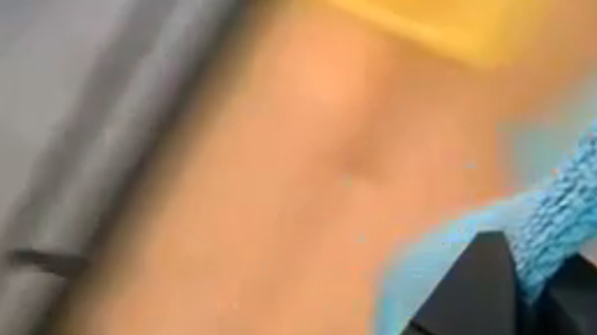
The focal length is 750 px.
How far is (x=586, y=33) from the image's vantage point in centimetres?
36.1

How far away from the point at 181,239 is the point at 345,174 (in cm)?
12.1

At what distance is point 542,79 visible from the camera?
0.369 meters

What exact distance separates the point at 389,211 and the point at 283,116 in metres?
0.102

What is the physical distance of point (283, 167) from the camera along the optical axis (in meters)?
0.455

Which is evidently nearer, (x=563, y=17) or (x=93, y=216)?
(x=563, y=17)

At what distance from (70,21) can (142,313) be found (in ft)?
6.239

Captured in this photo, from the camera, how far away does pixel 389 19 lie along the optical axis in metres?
0.433

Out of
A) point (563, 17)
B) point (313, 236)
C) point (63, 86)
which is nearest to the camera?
point (563, 17)

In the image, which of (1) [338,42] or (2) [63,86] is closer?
(1) [338,42]

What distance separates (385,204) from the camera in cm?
40.5

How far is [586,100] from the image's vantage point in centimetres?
35.2

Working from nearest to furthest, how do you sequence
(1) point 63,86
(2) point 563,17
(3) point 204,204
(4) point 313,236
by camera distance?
(2) point 563,17 < (4) point 313,236 < (3) point 204,204 < (1) point 63,86

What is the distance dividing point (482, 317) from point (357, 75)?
37.4 centimetres

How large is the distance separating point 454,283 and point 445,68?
1.100ft

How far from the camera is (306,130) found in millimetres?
452

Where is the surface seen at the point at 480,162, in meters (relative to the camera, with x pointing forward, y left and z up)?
(0.378, -0.094, 0.002)

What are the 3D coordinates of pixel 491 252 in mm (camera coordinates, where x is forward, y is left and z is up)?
(94, -25, -11)

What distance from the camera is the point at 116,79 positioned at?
203.3 centimetres

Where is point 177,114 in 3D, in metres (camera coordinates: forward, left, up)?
(0.522, 0.078, 0.036)

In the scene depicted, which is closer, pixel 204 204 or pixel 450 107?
pixel 450 107

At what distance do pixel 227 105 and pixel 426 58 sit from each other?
14.2cm

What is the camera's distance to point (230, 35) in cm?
51.4
